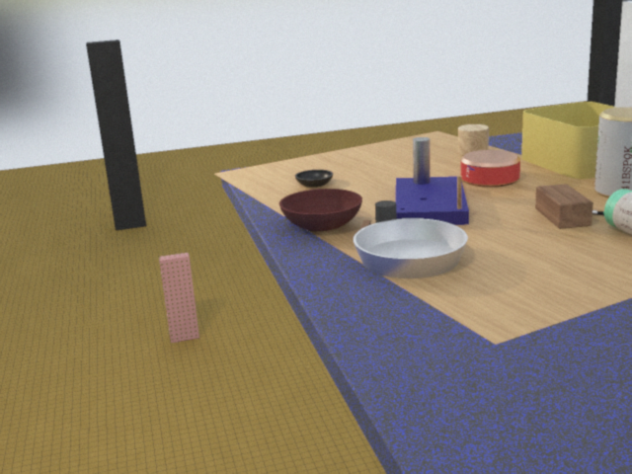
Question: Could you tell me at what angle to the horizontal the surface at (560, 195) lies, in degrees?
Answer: roughly 0 deg

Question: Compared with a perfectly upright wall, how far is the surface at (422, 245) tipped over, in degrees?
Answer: roughly 90 deg

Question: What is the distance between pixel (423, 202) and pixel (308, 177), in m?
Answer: roughly 0.248 metres

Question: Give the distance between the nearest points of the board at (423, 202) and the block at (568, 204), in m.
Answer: roughly 0.089 metres

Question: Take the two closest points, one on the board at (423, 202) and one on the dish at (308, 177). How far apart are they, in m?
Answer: roughly 0.102 metres

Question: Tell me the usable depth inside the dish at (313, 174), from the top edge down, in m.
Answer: roughly 0.012 metres

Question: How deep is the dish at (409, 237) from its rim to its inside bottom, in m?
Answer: roughly 0.023 metres

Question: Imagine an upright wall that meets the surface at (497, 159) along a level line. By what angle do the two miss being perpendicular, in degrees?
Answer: roughly 1 deg

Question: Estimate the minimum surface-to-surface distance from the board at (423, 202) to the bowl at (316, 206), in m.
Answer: roughly 0.043 metres

